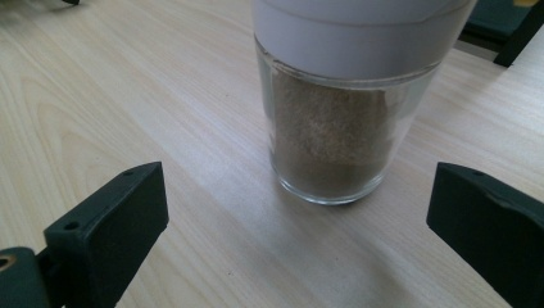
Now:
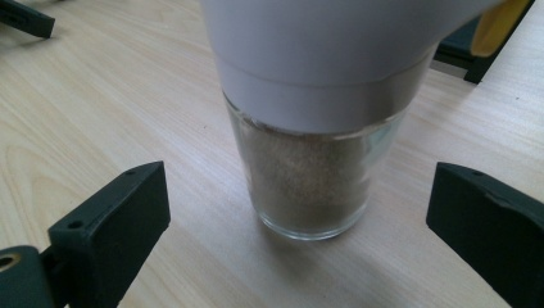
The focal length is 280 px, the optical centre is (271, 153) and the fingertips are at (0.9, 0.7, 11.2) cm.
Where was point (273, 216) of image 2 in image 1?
[293, 177]
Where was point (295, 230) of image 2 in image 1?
[313, 193]
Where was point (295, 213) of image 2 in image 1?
[316, 172]
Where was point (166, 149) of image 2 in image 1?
[188, 114]
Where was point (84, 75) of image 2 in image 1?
[110, 41]
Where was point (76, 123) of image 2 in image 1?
[102, 86]
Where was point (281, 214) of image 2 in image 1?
[302, 174]
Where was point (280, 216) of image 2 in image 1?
[300, 176]
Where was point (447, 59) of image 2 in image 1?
[476, 41]
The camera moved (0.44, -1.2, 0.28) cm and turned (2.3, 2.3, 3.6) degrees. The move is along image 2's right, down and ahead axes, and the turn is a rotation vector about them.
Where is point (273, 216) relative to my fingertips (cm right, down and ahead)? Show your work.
Match in image 1: (293, 177)
Lens distortion: small
Corrected for the turn = (293, 177) rotated by (-2.3, -2.3, -3.6) degrees = (284, 187)
Shift in y = 187 - 216 = -29 px
Pixels from centre = 187 - 153 = 34 px
Depth = (focal length * move down - pixels from centre * move ahead) / shift = (280 * (-1.2) - 34 * 0.28) / (-29) = (-336 - 9.52) / (-29) = -345.52 / (-29) = 11.9 cm
Right of the camera = (x - centre x) * depth / focal length = (273 - 271) * 11.9 / 280 = 0.1 cm
Down from the camera = (y - centre y) * depth / focal length = (216 - 153) * 11.9 / 280 = 2.7 cm
From the fingertips = (right, down, depth) - fingertips = (0.1, 2.7, 11.9) - (0.9, 0.7, 11.2) = (-0.8, 2.0, 0.7) cm
Is that point where the fingertips would close? no
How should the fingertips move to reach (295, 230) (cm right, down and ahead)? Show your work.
Match in image 1: (313, 193)
Lens distortion: small
Corrected for the turn = (313, 193) rotated by (-2.3, -2.3, -3.6) degrees = (305, 202)
Shift in y = 202 - 230 = -28 px
Pixels from centre = 202 - 153 = 49 px
Depth = (focal length * move down - pixels from centre * move ahead) / shift = (280 * (-1.2) - 49 * 0.28) / (-28) = (-336 - 13.72) / (-28) = -349.72 / (-28) = 12.5 cm
Right of the camera = (x - centre x) * depth / focal length = (295 - 271) * 12.5 / 280 = 1.1 cm
Down from the camera = (y - centre y) * depth / focal length = (230 - 153) * 12.5 / 280 = 3.4 cm
From the fingertips = (right, down, depth) - fingertips = (1.1, 3.4, 12.5) - (0.9, 0.7, 11.2) = (0.2, 2.7, 1.3) cm
Is that point where the fingertips would close? no
